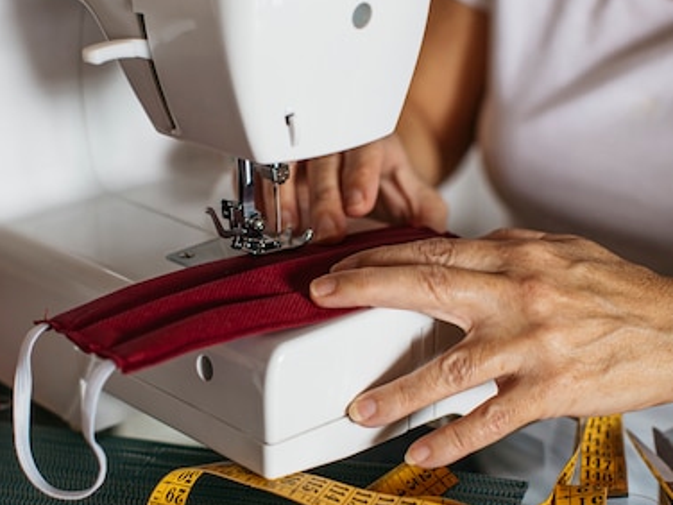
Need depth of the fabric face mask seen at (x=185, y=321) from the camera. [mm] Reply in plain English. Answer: The estimated depth of the fabric face mask seen at (x=185, y=321) from the camera is 756 millimeters.
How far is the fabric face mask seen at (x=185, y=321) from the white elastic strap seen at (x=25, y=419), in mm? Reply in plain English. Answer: The segment joining the fabric face mask seen at (x=185, y=321) and the white elastic strap seen at (x=25, y=419) has a length of 72 millimeters.
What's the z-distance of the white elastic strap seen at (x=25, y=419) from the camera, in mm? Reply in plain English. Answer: The white elastic strap seen at (x=25, y=419) is at a depth of 768 millimeters.
